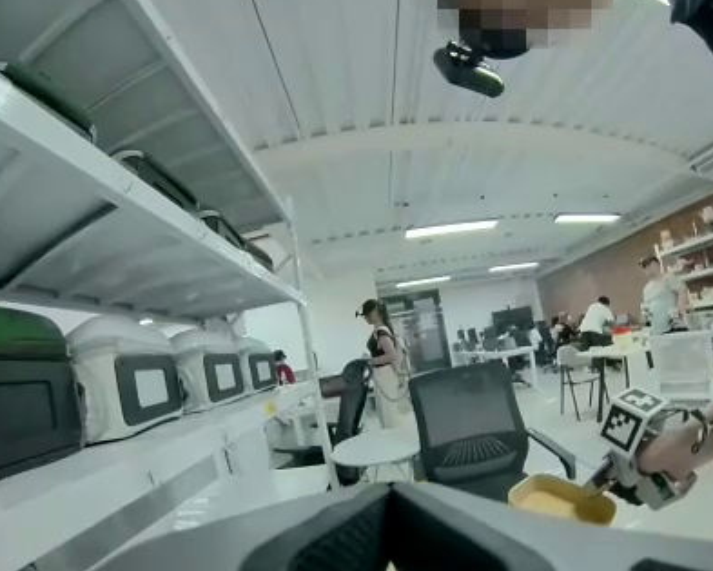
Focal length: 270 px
I want to know how far the spot at pixel column 307, row 437 is from the spot at pixel column 505, row 212. Report lengths in centimeters. Tell me briefly.
roughly 398 cm
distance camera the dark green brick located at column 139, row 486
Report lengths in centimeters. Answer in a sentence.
I can't see the dark green brick here.
So how far away from us is the spot at pixel column 309, row 261 in this picture? Report lengths in centimeters. Answer in a sentence.
That's 430 cm.
